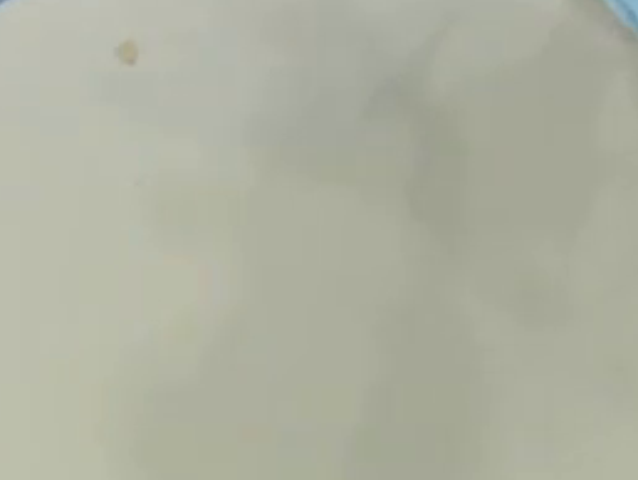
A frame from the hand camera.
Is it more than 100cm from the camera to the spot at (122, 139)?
No
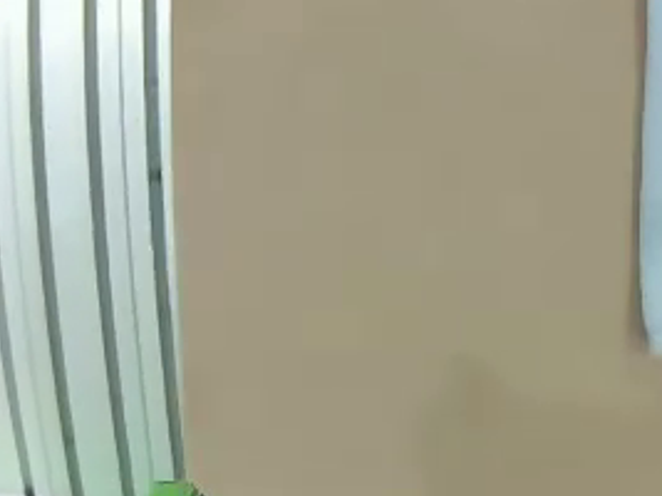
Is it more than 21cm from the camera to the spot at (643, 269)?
Yes
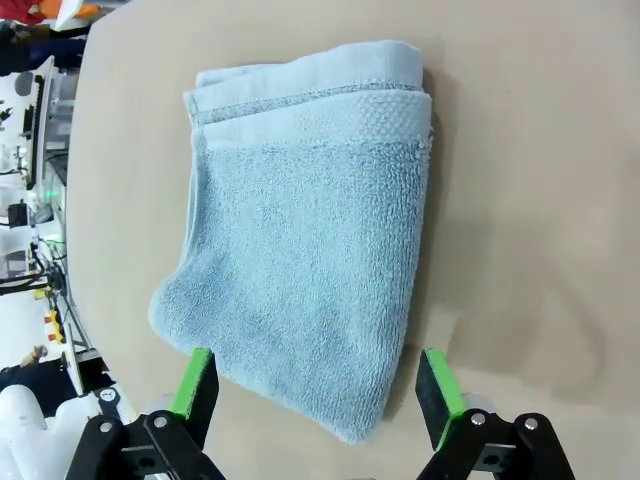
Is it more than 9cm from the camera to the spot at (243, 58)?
Yes
